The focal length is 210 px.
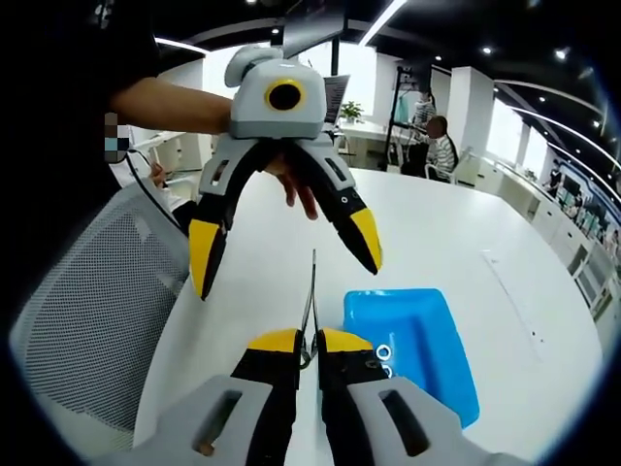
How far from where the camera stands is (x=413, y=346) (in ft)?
0.653

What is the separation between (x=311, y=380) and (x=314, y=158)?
211 mm

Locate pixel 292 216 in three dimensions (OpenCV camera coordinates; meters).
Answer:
(-0.040, -0.044, 0.417)

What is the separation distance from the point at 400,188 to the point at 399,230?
0.826 feet

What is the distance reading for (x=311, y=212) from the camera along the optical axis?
0.227m

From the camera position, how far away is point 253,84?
10.9 cm

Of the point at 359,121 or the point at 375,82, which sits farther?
the point at 375,82

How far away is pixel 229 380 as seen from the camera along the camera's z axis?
5.4 cm

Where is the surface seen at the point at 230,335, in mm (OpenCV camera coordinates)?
(-95, 113, 206)

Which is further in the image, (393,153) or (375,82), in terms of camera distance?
(375,82)

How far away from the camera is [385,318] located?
22.6cm

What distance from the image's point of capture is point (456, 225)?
1.432ft

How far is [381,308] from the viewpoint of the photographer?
21.7 centimetres

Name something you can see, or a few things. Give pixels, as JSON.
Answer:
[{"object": "tweezers", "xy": [310, 287]}]

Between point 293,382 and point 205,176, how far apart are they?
142mm

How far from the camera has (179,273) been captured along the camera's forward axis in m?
0.270

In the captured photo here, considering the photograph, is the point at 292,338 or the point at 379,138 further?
the point at 379,138

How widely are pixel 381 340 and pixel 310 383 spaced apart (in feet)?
0.318
